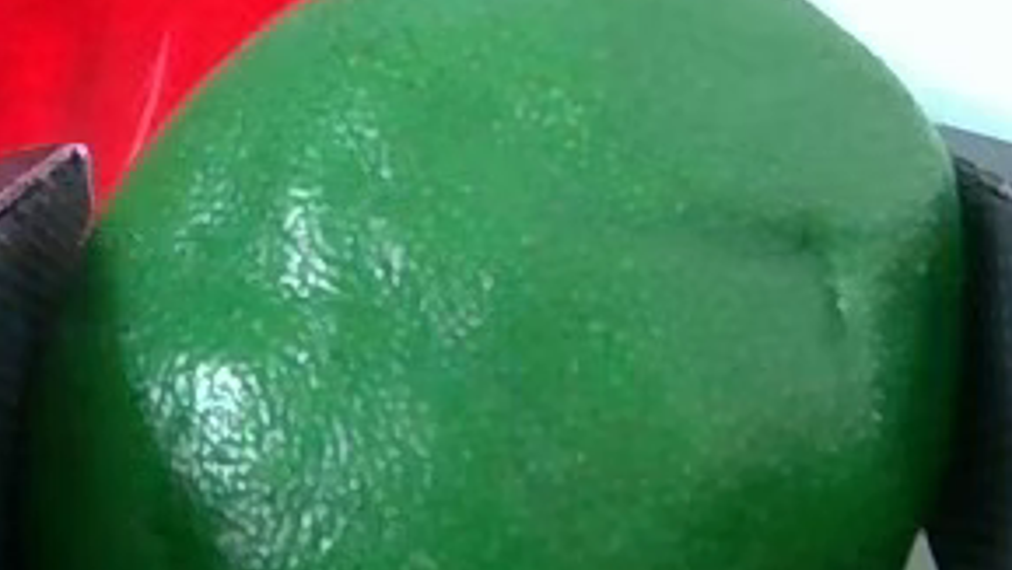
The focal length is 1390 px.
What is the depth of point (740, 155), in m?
0.076
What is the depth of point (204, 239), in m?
0.074
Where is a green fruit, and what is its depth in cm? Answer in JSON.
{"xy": [498, 382], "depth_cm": 6.7}
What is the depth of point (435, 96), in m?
0.076
